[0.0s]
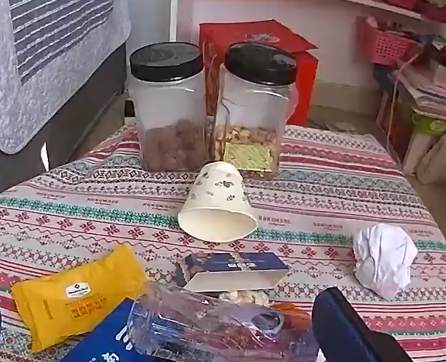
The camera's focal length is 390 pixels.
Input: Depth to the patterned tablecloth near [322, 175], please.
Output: 56.4 cm
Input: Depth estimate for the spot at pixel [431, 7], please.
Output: 98.8 cm
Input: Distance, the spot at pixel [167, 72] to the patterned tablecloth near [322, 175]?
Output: 27.3 cm
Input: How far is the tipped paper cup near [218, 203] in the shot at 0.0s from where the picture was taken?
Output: 41.0 cm
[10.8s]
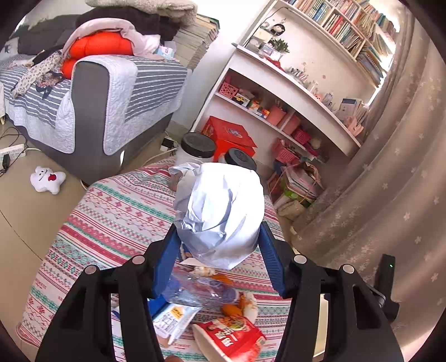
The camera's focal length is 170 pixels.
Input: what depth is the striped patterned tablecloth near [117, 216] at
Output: 32.9 cm
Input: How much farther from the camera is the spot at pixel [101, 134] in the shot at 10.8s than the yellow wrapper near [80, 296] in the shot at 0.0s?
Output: 7.9 cm
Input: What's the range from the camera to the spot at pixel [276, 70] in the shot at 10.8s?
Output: 59.5 cm
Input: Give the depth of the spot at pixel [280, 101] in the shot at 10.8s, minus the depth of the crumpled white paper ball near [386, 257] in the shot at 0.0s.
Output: 61.2 cm
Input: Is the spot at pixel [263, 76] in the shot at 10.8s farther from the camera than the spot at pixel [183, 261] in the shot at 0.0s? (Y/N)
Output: Y
